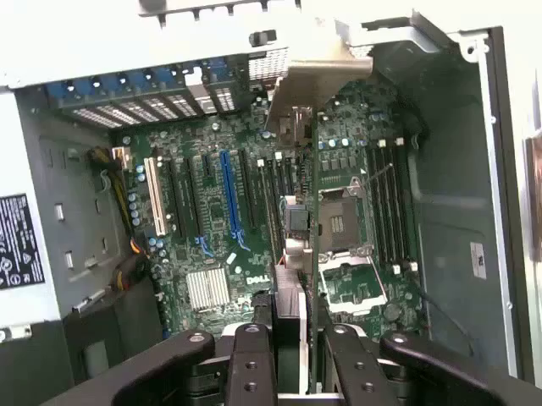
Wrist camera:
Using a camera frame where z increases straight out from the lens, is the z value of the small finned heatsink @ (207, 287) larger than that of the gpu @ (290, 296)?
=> yes
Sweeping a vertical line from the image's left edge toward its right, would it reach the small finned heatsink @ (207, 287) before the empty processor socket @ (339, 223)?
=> yes
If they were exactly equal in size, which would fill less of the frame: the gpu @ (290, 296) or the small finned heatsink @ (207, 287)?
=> the small finned heatsink
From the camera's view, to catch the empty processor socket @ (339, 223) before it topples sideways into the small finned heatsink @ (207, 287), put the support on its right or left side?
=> left
